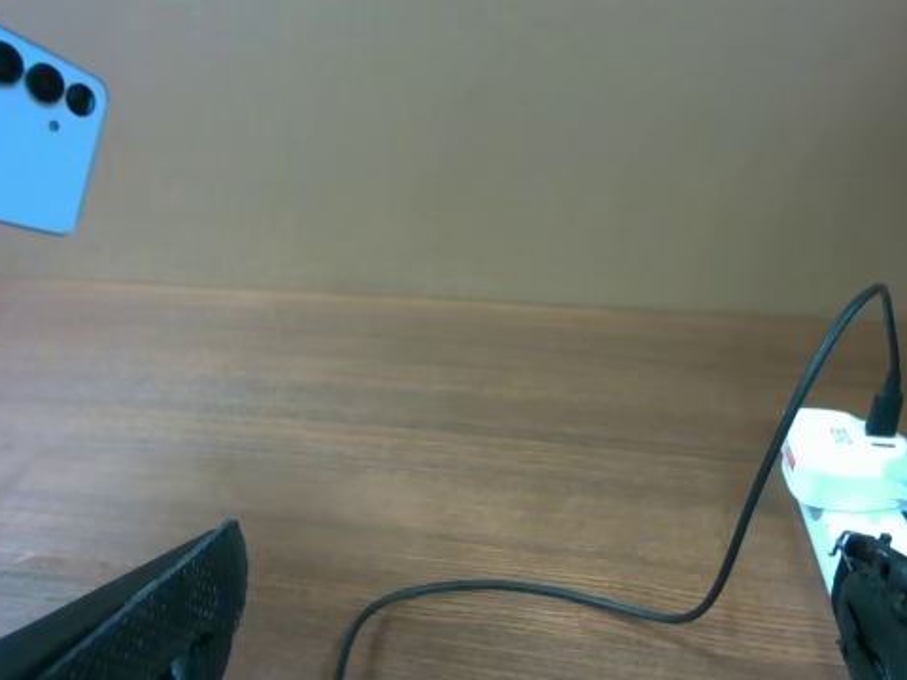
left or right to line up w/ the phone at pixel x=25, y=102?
left
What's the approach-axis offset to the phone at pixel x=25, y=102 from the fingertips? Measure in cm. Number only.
17.6
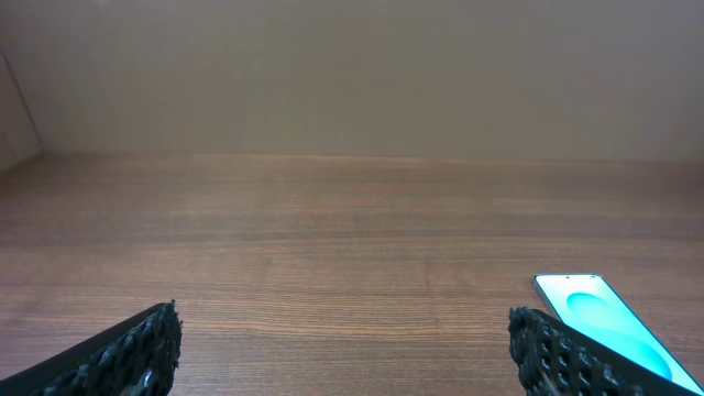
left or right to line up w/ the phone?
right
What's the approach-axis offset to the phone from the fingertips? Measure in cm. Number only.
18.6
